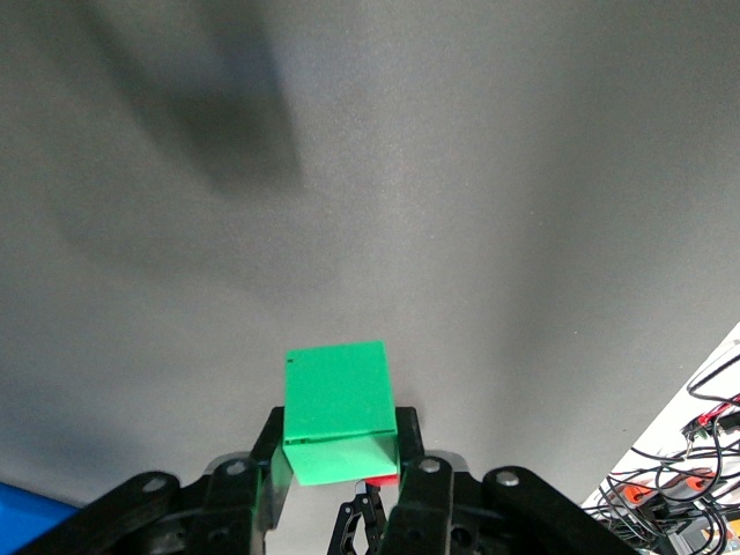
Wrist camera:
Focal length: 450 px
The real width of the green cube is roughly 33 millimetres.
